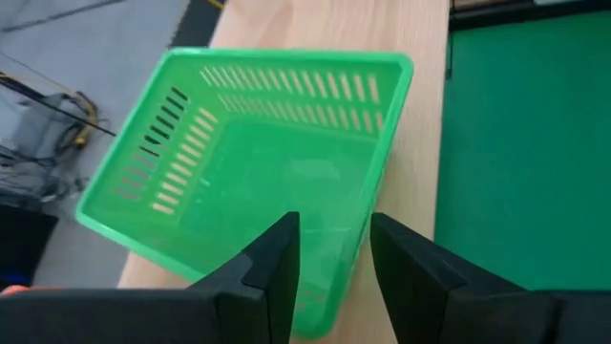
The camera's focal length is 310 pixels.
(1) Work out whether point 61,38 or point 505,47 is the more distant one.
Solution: point 61,38
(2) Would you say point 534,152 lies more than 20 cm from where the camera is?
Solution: yep
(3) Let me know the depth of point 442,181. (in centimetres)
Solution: 29.1 cm
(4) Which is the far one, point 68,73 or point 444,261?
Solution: point 68,73
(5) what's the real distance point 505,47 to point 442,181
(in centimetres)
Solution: 15.9 cm
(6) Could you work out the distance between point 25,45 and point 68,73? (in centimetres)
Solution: 113.2 cm
